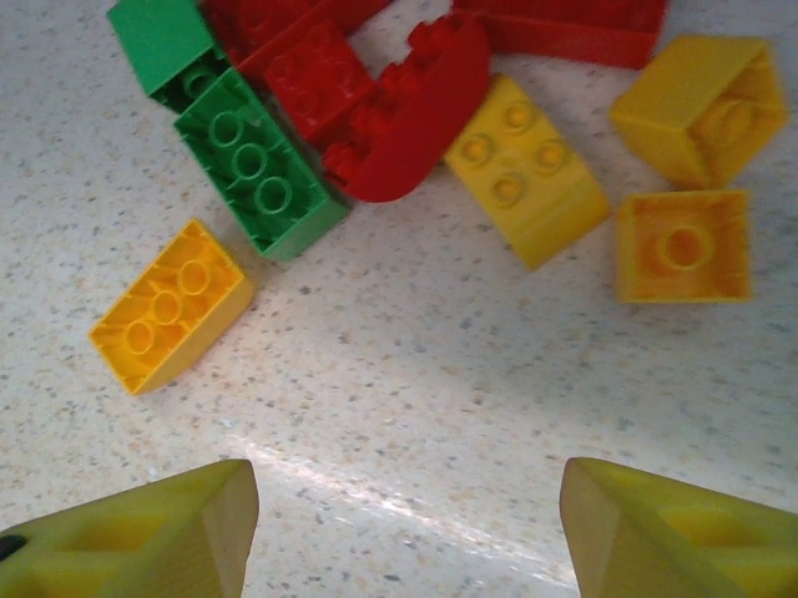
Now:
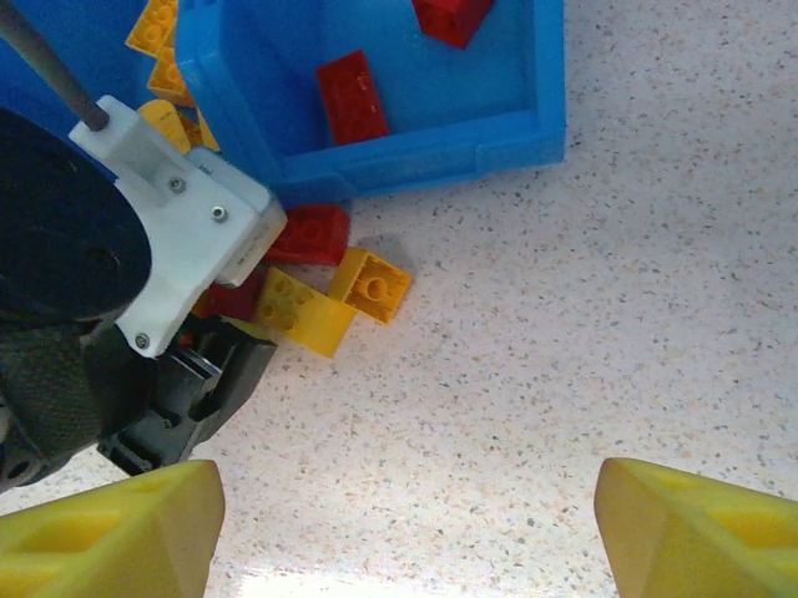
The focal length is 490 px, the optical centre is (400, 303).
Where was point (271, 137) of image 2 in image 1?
out of view
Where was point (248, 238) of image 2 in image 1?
moved
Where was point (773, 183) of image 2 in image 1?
out of view
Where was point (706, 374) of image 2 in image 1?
out of view
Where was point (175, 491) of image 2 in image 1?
on the gripper
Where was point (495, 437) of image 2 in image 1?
out of view
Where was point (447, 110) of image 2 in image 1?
out of view
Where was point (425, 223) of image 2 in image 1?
out of view
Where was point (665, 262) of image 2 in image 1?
out of view
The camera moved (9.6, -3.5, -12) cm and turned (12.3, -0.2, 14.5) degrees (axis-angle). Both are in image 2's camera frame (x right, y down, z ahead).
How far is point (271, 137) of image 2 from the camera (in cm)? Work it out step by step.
In image 1: out of view, so can't triangulate
Estimated depth ≈ 24.5 cm
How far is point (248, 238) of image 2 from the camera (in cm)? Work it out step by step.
In image 1: it moved, so can't triangulate
Estimated depth ≈ 19.2 cm
